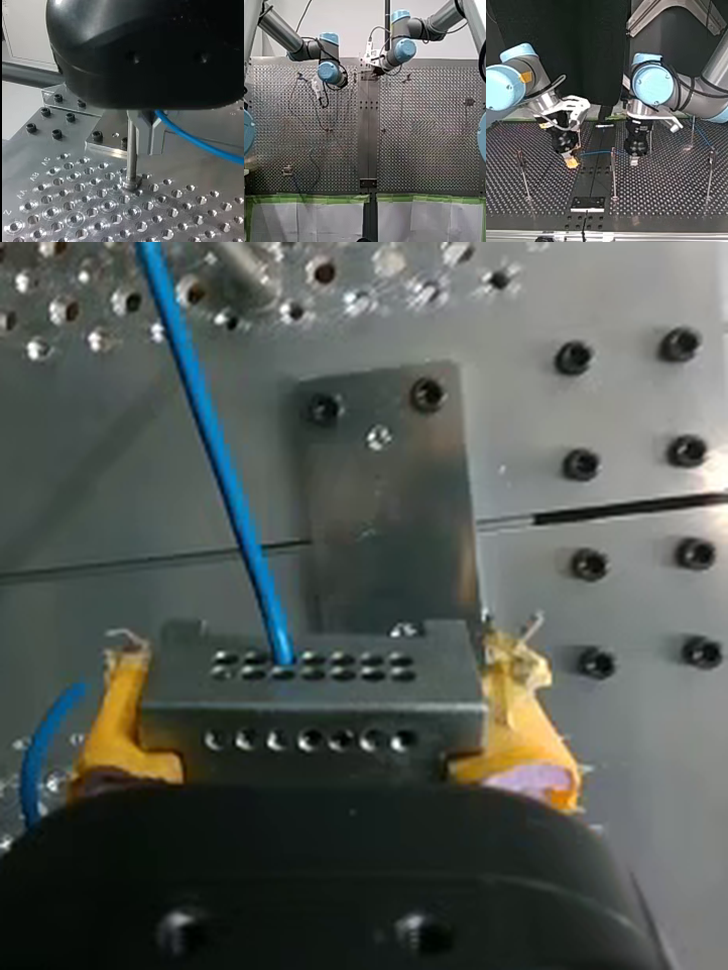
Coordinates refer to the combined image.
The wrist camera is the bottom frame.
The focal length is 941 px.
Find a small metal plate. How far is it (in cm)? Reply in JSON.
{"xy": [386, 492], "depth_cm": 28.6}
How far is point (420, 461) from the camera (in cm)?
28.3
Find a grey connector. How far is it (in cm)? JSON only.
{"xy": [310, 693], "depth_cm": 11.9}
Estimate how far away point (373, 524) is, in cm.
28.8
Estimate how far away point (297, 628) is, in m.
0.30
